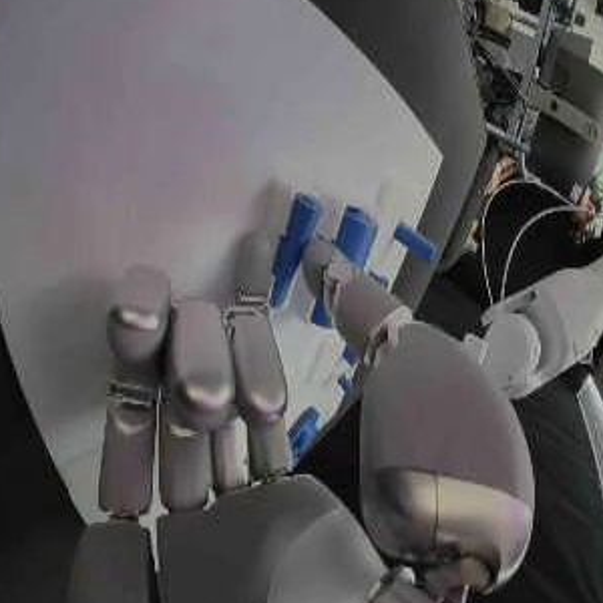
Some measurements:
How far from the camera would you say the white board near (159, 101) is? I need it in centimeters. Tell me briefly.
Looking through the camera, the white board near (159, 101) is about 6.9 centimeters away.

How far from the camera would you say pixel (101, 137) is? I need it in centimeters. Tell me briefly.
Looking through the camera, pixel (101, 137) is about 6.1 centimeters away.

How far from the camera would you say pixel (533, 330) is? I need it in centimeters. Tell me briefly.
Looking through the camera, pixel (533, 330) is about 27.0 centimeters away.

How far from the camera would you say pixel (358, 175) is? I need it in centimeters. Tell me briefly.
Looking through the camera, pixel (358, 175) is about 16.7 centimeters away.

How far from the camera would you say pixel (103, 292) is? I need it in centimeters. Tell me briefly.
Looking through the camera, pixel (103, 292) is about 8.1 centimeters away.

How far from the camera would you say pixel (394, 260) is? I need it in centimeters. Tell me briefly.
Looking through the camera, pixel (394, 260) is about 31.0 centimeters away.

